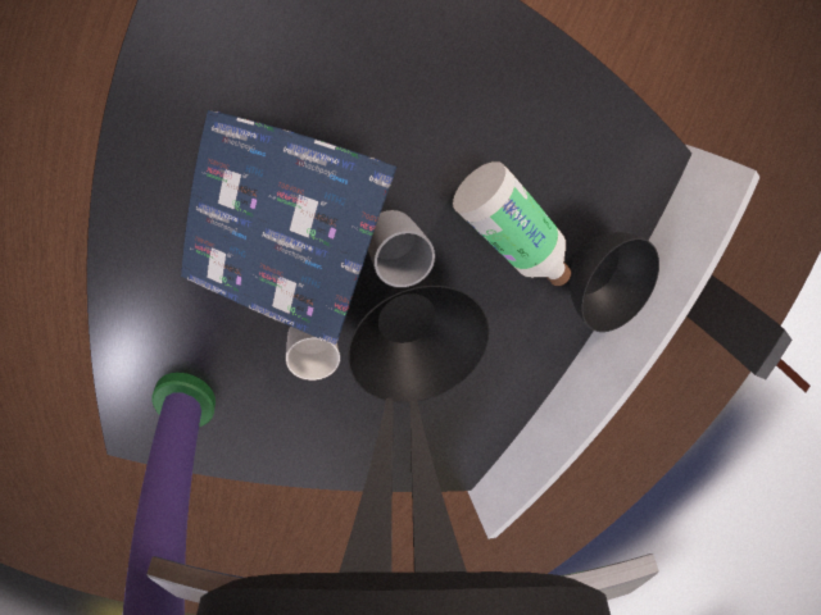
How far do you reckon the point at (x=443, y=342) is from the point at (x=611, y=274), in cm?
28
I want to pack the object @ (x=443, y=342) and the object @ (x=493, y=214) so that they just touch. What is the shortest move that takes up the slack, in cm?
6
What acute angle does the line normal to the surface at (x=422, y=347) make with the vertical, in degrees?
51
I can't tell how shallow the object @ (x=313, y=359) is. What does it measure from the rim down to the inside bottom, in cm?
4
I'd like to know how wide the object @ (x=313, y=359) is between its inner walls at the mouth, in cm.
6
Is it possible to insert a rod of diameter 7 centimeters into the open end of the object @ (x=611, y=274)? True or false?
True
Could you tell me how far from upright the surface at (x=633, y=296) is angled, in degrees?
14
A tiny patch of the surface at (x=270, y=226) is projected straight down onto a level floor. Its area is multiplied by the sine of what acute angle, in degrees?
65
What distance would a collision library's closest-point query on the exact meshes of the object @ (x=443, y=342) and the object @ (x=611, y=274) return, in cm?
13
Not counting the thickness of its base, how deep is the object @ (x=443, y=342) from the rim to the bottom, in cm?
6
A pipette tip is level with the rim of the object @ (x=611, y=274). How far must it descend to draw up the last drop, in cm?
6
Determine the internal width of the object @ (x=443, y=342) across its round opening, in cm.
16
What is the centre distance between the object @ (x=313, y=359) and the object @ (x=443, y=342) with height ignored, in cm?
12
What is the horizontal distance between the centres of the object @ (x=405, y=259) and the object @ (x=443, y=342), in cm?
12
